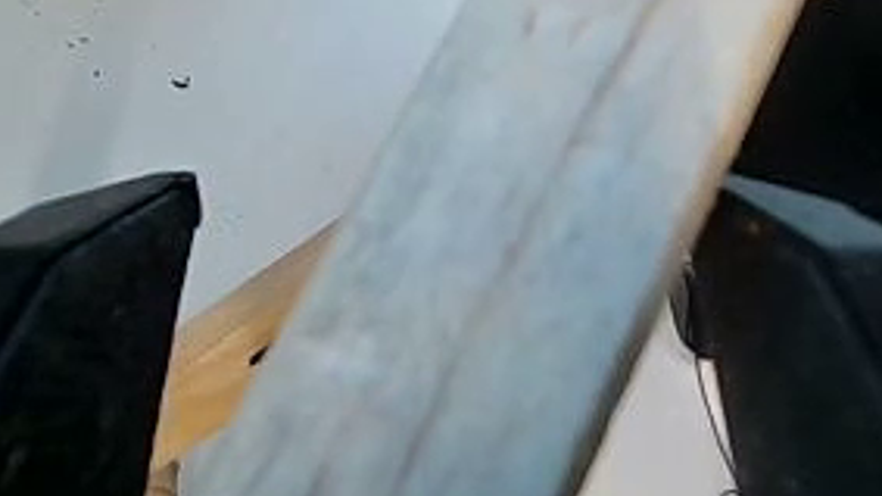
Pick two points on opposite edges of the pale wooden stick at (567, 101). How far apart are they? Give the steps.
Real size ≈ 2.5 cm
Edge pixels: (448, 37), (714, 181)
Apparent size = sqrt((714 - 448)^2 + (181 - 37)^2) = 302 px
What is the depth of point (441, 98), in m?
0.079
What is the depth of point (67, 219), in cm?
8.1
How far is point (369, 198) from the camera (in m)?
0.077
